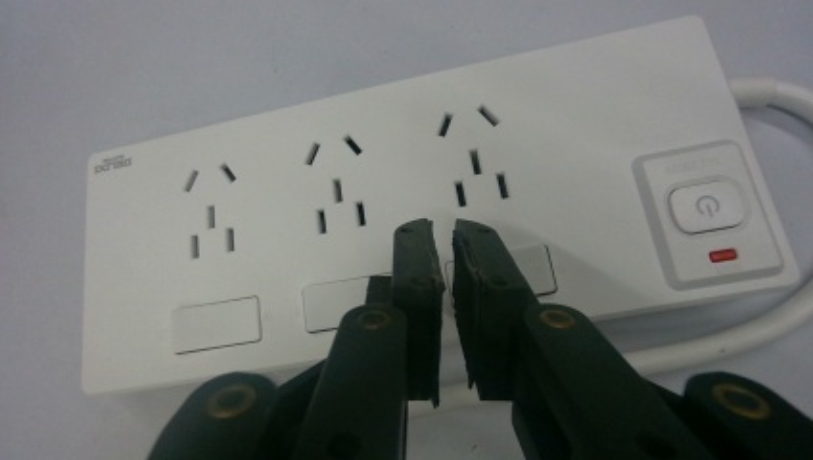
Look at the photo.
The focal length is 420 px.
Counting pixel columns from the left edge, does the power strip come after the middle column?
yes
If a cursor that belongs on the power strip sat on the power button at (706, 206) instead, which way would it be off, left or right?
right
